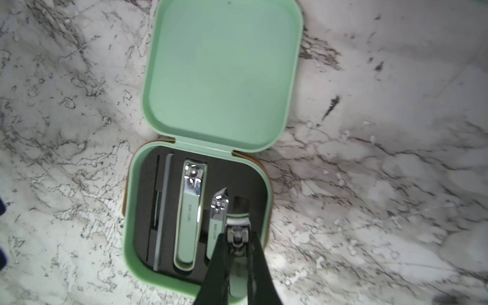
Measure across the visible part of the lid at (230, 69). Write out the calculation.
Actual size ≈ 11.3 cm
Endpoints: (149, 57), (293, 80)
Apparent size = √((293 − 149)² + (80 − 57)²) = 146 px
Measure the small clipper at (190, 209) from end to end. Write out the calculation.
Actual size ≈ 7.8 cm
Endpoints: (186, 263), (195, 161)
Apparent size = √((195 − 186)² + (263 − 161)²) = 102 px
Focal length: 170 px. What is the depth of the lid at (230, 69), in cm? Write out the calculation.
Depth = focal length × actual size / apparent size = 170 × 11.3 / 146 = 13.2 cm
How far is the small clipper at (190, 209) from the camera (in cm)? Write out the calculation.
Depth = focal length × actual size / apparent size = 170 × 7.8 / 102 = 13.0 cm
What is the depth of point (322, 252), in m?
0.135
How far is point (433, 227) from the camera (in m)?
0.125
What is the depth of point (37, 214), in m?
0.163
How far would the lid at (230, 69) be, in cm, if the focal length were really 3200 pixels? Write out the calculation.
Depth = focal length × actual size / apparent size = 3200 × 11.3 / 146 = 247.7 cm
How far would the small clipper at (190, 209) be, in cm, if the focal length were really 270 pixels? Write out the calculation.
Depth = focal length × actual size / apparent size = 270 × 7.8 / 102 = 20.6 cm
